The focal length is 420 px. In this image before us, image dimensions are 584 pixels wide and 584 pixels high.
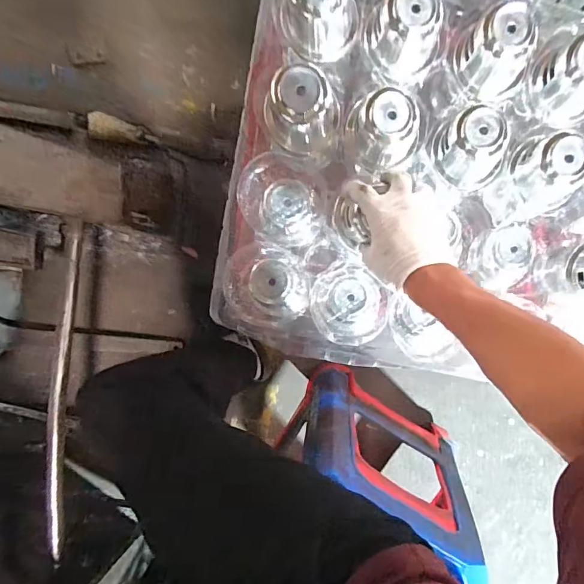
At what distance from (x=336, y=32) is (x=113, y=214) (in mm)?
463

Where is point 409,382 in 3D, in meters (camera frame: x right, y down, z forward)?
(0.284, 0.222, 0.963)

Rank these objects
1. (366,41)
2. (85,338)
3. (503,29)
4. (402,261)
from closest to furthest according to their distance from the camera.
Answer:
(402,261)
(503,29)
(366,41)
(85,338)

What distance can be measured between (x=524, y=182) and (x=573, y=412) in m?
0.349

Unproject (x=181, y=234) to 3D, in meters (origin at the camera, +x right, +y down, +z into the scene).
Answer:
(-0.226, -0.111, 0.993)

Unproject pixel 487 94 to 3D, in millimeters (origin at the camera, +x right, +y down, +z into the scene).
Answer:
(267, -261, 576)

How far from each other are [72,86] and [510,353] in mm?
1052

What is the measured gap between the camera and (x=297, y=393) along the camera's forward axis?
97.2 cm

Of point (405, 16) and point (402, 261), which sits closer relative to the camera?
point (402, 261)

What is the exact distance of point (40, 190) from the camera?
69.4 centimetres

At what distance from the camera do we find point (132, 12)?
100.4 centimetres

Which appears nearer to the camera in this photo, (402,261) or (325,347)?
(402,261)

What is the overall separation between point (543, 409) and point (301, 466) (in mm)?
254

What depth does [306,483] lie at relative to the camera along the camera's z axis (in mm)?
424

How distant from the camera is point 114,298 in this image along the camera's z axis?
104.9 centimetres

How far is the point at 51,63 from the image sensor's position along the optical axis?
40.41 inches

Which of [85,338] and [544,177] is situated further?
[85,338]

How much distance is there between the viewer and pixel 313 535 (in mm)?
386

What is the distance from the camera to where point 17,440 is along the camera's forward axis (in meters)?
1.091

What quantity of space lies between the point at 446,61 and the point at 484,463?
0.836 metres

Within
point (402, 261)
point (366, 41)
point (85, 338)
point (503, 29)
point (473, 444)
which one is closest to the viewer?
point (402, 261)

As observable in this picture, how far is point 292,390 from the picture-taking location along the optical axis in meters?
0.975

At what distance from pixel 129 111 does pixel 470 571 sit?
1.094 meters
